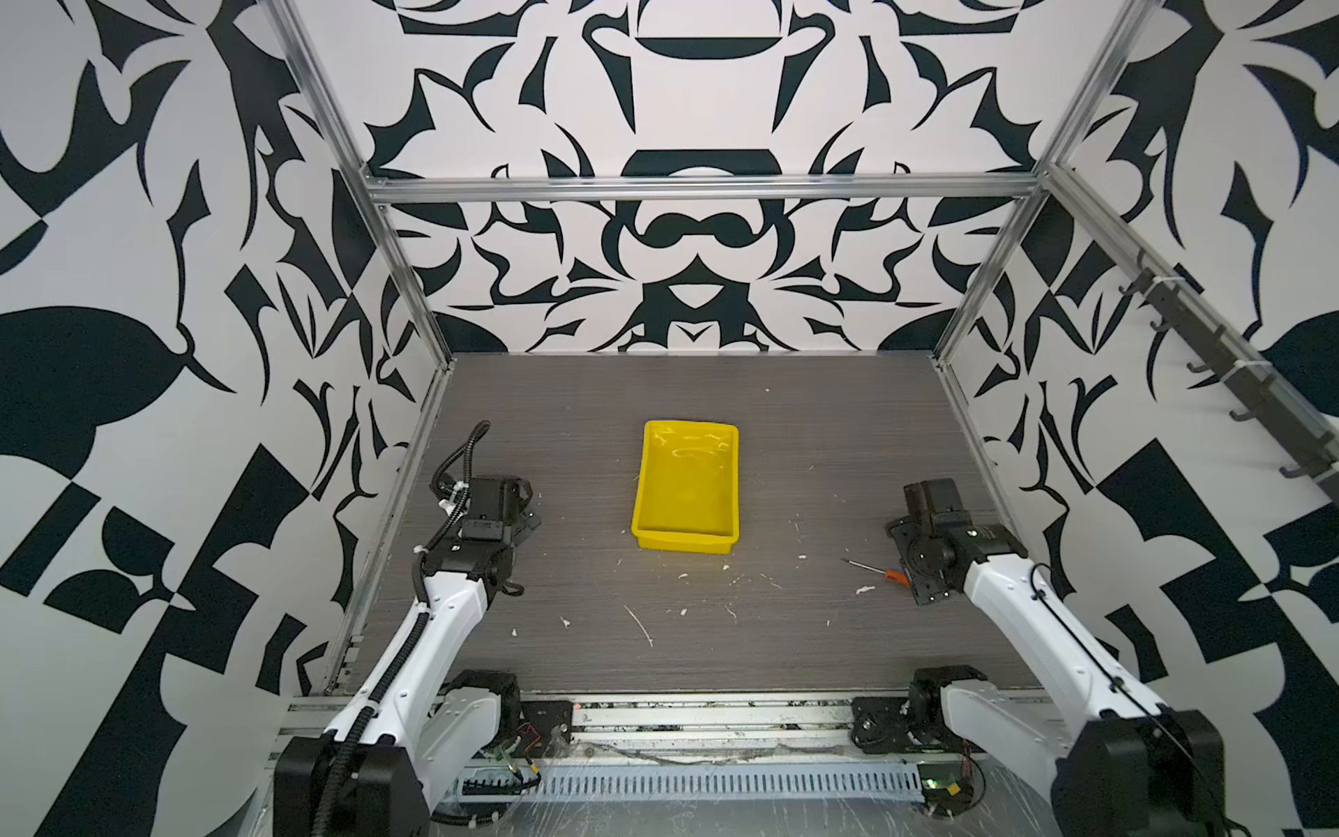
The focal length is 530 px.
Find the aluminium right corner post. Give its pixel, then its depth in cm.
(1017, 224), 99.6 cm
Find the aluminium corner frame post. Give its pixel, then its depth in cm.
(406, 280), 109.4 cm
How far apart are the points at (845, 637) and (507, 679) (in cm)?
51.3
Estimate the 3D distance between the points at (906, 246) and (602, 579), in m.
0.876
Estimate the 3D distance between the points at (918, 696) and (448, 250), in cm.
109.6
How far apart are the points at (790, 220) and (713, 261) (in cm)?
17.2
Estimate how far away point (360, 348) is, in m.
0.973
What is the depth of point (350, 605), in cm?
91.9
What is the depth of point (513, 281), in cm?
113.0
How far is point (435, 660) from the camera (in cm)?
47.8
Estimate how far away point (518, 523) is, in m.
0.775
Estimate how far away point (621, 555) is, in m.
0.934
